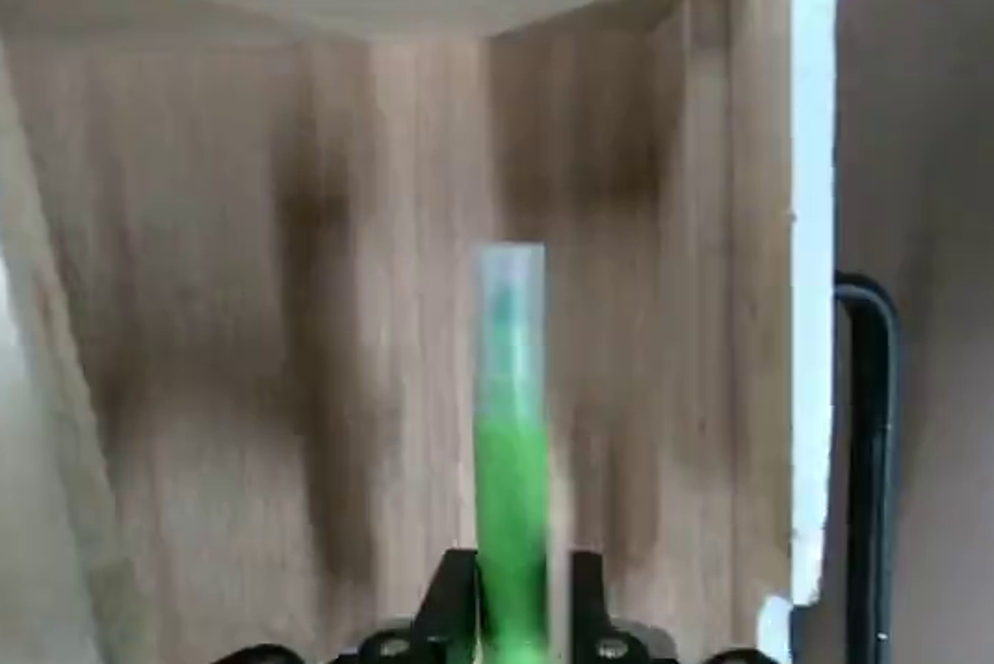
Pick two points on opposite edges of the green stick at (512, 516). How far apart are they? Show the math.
Actual size: about 1.4 cm
Opposite edges: (476, 518), (549, 516)
Size in the image = sqrt((549 - 476)^2 + (518 - 516)^2) = 73 px
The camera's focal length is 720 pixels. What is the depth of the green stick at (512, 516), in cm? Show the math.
Depth = focal length * actual size / size in the image = 720 * 1.4 / 73 = 13.8 cm
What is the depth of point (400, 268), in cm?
19.7
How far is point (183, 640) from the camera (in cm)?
21.3
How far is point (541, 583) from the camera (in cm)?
14.4
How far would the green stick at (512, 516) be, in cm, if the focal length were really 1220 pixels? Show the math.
Depth = focal length * actual size / size in the image = 1220 * 1.4 / 73 = 23.4 cm
